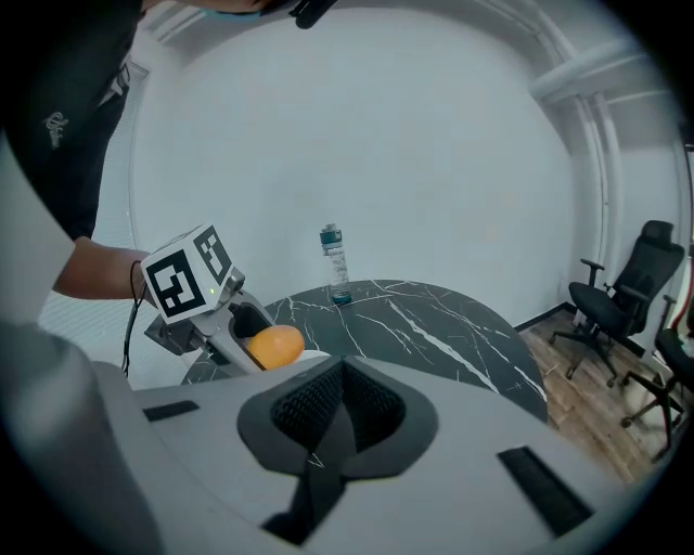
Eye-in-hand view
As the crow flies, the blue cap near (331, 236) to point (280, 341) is 35.9 cm.
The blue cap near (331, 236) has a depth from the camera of 48.8 cm.
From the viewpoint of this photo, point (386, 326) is 37.9 cm away.
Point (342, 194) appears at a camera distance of 67.7 cm.
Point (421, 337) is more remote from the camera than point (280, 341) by 12.5 cm.
